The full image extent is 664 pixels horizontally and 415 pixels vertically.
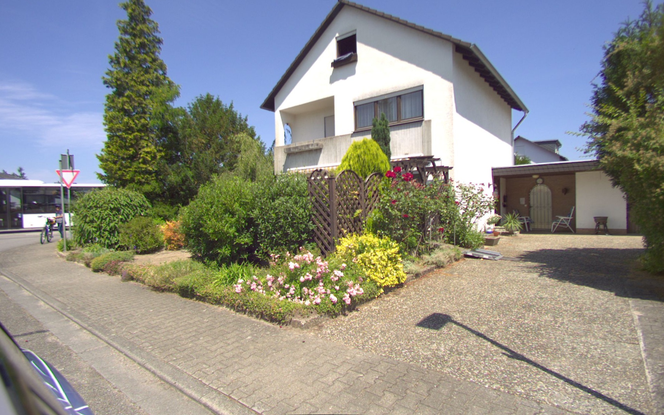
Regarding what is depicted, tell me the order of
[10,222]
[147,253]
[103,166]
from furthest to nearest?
[10,222]
[103,166]
[147,253]

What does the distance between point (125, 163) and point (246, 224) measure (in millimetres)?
13211

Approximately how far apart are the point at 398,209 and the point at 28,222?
1000 inches

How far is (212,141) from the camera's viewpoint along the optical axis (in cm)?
1976

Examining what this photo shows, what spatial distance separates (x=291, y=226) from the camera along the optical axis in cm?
611

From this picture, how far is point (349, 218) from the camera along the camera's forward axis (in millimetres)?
6401

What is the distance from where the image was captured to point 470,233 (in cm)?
949

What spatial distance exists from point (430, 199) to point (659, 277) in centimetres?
405

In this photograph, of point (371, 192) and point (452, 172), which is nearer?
point (371, 192)

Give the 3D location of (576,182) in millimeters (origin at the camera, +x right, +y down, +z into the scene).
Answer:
(10024, -950, 13845)

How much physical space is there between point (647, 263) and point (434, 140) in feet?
19.4

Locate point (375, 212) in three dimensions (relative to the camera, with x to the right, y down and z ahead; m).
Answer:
(0.97, 0.13, 6.99)

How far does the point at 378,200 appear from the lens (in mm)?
6686

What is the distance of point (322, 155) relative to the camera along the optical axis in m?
13.7

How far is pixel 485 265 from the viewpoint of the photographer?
7517 millimetres

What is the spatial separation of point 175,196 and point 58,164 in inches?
287

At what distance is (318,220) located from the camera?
6.30 meters

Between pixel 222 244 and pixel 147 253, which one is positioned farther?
pixel 147 253

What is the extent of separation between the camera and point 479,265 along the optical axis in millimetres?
7437

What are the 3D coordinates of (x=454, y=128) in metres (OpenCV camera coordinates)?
(3.96, -2.35, 10.69)

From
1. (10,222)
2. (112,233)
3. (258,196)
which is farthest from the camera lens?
(10,222)

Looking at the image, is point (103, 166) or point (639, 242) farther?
point (103, 166)

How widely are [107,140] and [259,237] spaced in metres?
13.7
